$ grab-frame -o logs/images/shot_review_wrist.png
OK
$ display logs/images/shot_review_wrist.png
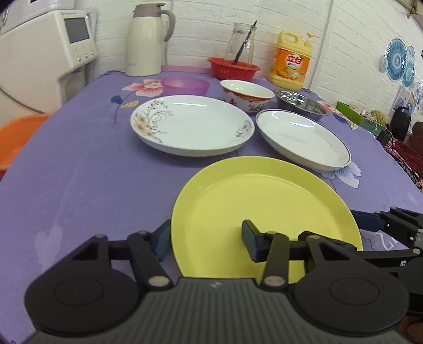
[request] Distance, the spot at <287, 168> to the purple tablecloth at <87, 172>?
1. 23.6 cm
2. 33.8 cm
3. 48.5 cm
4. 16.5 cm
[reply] 1
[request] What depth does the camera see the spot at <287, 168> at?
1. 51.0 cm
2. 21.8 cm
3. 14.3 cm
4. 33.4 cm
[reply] 2
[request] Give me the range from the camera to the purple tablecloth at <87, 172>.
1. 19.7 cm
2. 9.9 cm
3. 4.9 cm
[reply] 1
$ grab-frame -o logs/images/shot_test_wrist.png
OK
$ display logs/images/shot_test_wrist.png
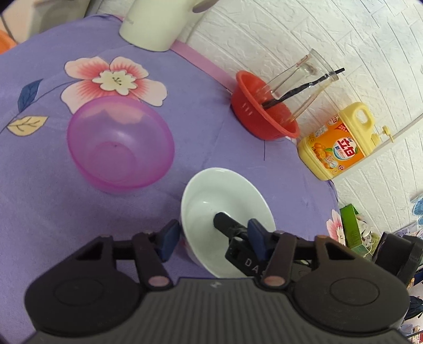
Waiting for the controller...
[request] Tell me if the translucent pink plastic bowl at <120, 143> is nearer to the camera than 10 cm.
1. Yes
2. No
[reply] 2
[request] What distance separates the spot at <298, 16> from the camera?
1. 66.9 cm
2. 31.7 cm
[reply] 2
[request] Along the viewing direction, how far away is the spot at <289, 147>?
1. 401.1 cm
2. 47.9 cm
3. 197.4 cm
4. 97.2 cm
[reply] 2
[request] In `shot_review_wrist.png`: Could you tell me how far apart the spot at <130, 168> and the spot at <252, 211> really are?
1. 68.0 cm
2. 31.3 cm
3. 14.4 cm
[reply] 3
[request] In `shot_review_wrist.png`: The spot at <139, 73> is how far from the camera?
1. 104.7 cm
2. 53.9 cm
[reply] 2
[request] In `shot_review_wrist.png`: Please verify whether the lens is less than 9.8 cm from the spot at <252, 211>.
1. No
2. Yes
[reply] 1
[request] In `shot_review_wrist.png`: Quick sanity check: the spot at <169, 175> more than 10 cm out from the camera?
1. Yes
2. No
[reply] 1
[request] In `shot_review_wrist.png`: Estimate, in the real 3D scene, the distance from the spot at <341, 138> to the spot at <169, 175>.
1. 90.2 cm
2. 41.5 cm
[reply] 2
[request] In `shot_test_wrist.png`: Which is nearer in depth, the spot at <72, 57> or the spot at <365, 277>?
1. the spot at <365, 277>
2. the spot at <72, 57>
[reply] 1
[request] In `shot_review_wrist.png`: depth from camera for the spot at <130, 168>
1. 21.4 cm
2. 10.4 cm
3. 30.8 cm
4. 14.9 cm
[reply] 1
